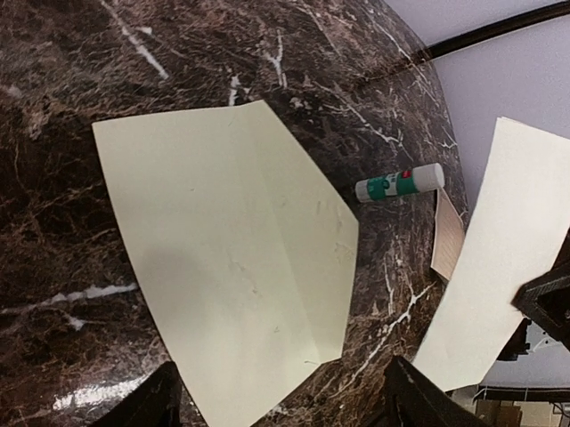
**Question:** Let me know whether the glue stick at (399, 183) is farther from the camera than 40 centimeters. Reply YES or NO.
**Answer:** NO

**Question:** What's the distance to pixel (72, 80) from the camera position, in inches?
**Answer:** 5.4 inches

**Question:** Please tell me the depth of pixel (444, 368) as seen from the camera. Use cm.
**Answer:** 16.5 centimeters

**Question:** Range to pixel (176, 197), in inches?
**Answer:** 6.9 inches

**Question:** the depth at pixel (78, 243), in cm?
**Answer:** 13.4 centimeters

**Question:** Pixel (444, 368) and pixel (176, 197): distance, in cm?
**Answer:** 20.6 centimeters

